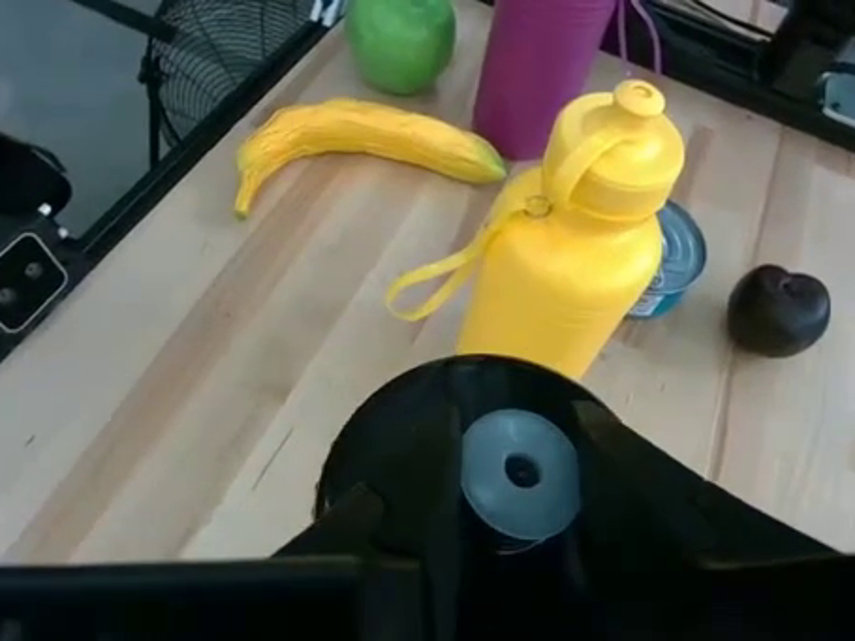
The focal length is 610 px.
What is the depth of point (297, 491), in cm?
30.9
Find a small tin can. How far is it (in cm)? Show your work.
Pixel: (683, 264)
Endpoints: (658, 315), (689, 214)
Apparent size = sqrt((689 - 658)^2 + (315 - 214)^2) = 106 px
Real size ≈ 7.0 cm
Depth = focal length * real size / apparent size = 610 * 7.0 / 106 = 40.3 cm
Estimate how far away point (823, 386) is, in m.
0.390
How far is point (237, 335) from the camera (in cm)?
34.7
